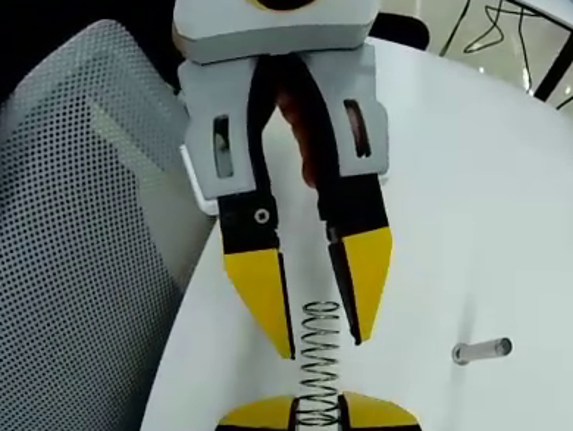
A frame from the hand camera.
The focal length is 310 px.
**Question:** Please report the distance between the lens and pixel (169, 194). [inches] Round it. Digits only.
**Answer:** 10

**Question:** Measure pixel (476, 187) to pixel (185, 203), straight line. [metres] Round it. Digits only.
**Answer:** 0.27

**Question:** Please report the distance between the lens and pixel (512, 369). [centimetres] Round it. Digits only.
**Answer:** 17

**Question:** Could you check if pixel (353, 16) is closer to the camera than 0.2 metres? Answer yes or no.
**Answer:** Yes.

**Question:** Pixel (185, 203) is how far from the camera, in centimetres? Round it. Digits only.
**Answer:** 26

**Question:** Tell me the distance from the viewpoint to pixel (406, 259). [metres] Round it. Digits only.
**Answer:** 0.23

